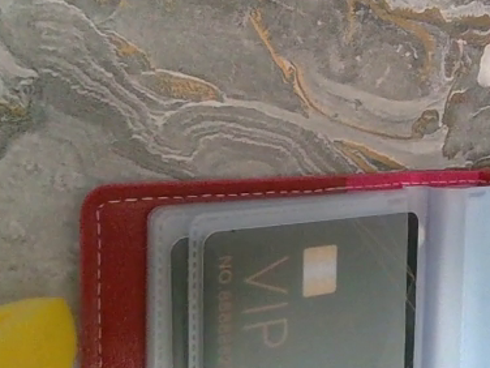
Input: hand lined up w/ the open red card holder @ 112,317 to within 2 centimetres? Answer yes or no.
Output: No.
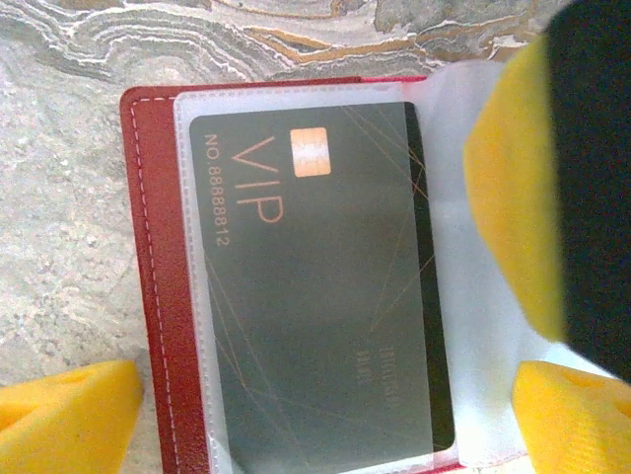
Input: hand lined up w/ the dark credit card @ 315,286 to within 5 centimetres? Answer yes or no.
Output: Yes.
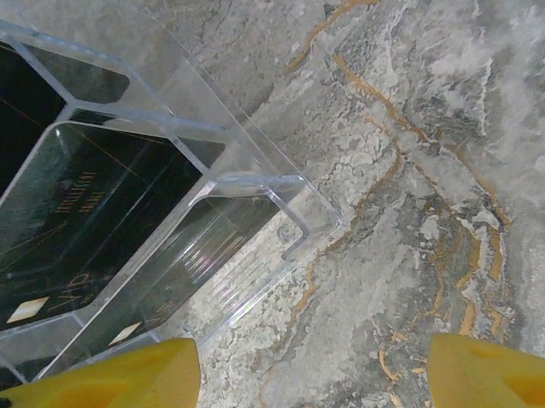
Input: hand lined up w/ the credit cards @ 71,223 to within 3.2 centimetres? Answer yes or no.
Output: No.
